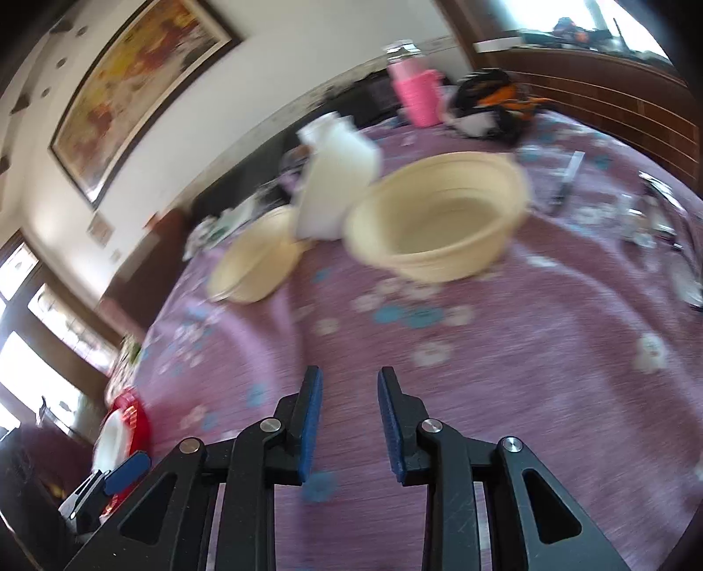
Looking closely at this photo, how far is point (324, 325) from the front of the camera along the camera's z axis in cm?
22.7

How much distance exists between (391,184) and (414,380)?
177 mm

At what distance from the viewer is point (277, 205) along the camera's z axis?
0.473 metres

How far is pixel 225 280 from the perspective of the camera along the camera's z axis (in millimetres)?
337

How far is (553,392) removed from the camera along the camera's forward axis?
103mm

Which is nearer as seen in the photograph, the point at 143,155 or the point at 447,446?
the point at 447,446

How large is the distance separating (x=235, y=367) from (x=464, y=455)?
243 mm

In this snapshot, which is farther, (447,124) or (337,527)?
(447,124)

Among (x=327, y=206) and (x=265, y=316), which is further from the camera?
(x=265, y=316)

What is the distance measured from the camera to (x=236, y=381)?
0.785 feet

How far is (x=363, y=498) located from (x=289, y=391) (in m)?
0.096

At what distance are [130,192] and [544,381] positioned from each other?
254.7 cm

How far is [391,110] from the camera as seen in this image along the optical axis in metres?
0.484

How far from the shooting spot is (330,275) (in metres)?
0.269

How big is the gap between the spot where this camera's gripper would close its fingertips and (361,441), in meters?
0.048

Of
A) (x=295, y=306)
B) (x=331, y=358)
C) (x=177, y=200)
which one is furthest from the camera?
(x=177, y=200)

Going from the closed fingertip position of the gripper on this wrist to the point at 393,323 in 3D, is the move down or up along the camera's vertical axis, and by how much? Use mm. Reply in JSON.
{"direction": "up", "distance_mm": 22}

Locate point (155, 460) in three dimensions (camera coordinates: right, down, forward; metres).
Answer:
(-0.230, 0.189, 0.221)

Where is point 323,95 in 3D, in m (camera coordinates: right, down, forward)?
(-0.148, -1.295, 1.311)

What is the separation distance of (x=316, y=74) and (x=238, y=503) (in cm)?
188.0

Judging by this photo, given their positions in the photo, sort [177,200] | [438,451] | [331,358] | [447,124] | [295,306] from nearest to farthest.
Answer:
[438,451]
[331,358]
[295,306]
[447,124]
[177,200]

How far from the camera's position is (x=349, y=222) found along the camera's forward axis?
8.52 inches

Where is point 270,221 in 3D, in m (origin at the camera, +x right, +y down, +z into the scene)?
(-0.104, -0.111, 0.347)

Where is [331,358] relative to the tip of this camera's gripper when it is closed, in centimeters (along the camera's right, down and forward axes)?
(-1.3, 0.5, 7.1)

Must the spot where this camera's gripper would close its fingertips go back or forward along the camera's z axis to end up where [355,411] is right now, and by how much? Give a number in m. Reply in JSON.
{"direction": "forward", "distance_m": 0.031}

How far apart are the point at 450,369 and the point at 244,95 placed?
1905 mm

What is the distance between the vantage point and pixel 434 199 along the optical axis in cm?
23.6
